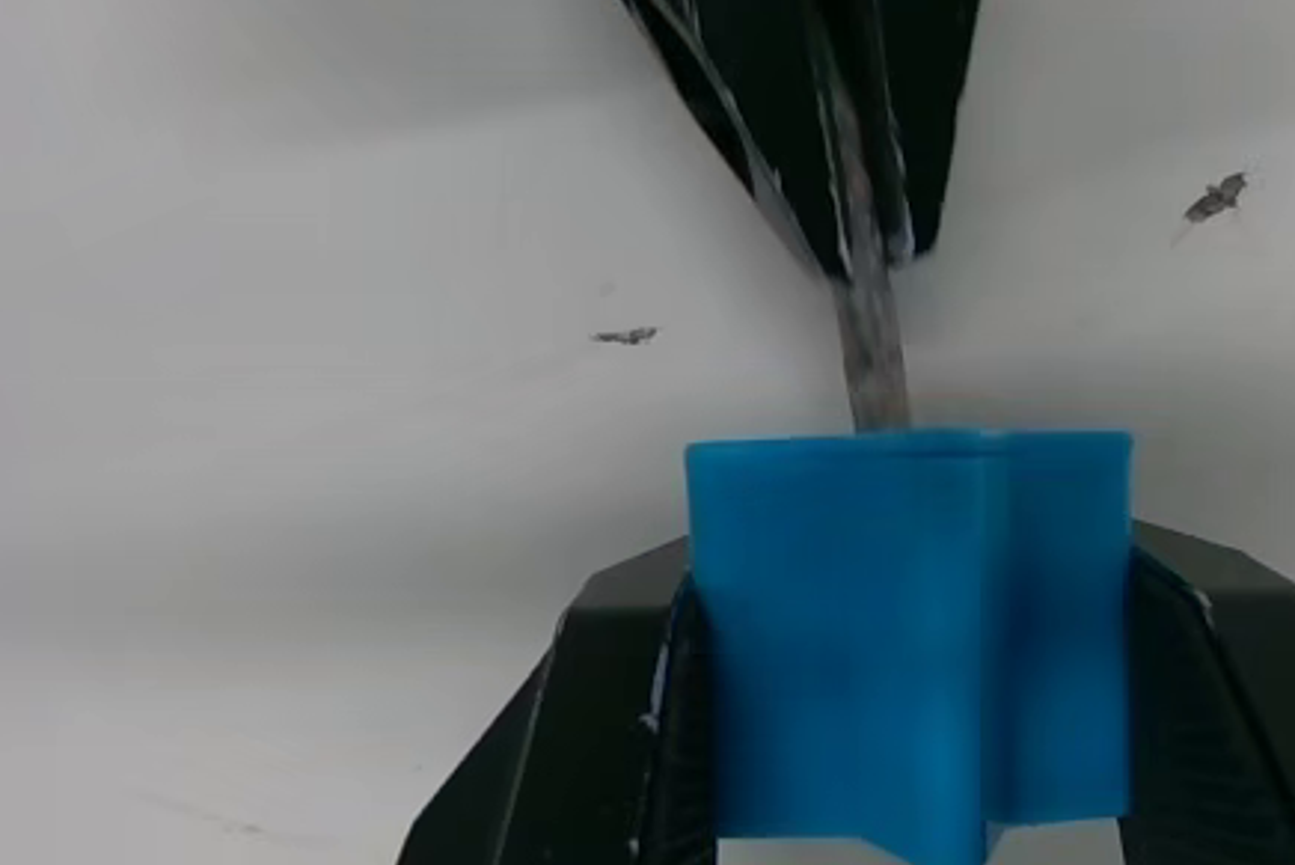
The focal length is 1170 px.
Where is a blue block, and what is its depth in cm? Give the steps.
Position in the image: (913, 637)
Edges: (908, 432), (908, 863)
Size in pixels = 863 − 432 = 431 px
True size ≈ 2.9 cm
Distance = focal length × true size ÷ size in pixels = 1170 × 2.9 ÷ 431 = 7.9 cm
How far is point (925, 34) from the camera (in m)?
0.087
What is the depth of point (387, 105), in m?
0.112
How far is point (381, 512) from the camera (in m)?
0.109
